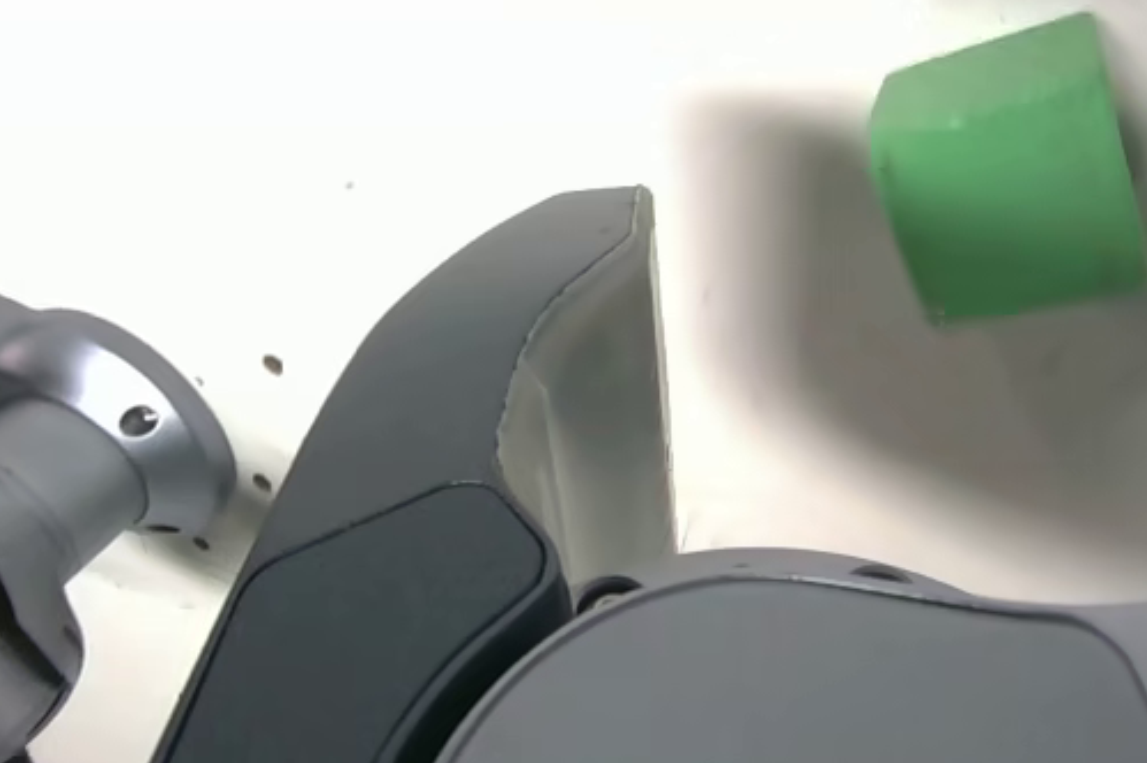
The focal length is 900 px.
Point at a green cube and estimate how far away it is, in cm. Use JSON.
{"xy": [996, 139], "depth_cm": 15.1}
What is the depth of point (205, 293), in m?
0.300
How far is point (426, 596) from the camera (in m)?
0.067
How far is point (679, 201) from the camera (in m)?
0.221
